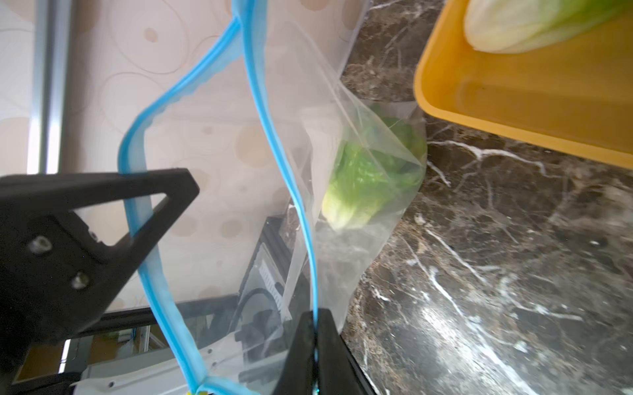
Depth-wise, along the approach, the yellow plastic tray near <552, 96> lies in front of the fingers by 17.5 centimetres.
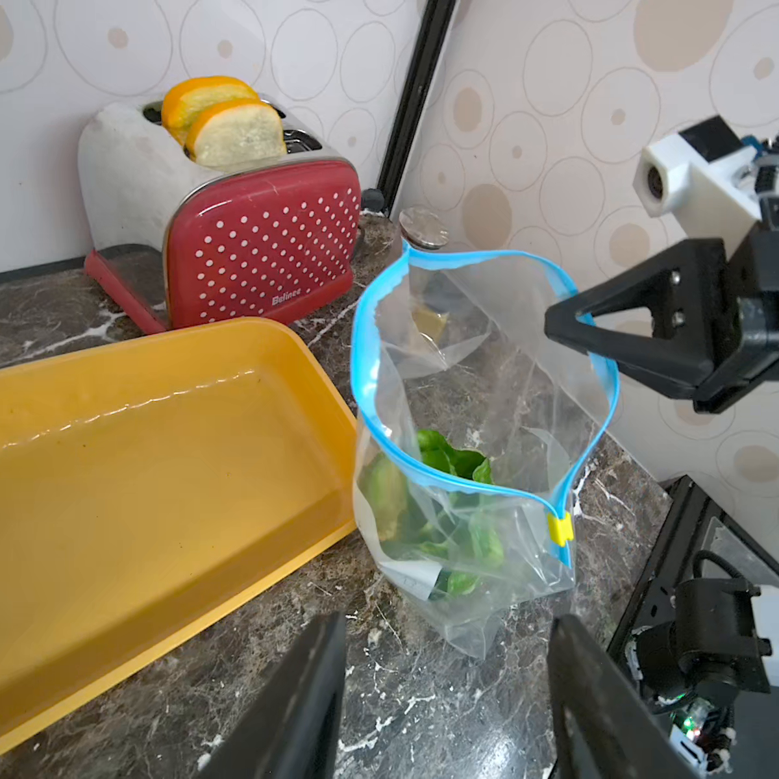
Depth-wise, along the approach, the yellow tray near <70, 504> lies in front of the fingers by 22.6 centimetres.
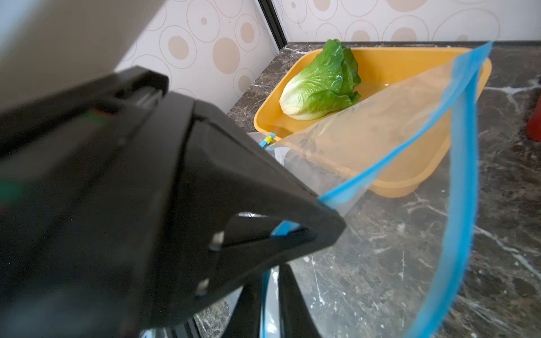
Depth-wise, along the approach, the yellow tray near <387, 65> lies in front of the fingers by 35.6 centimetres.
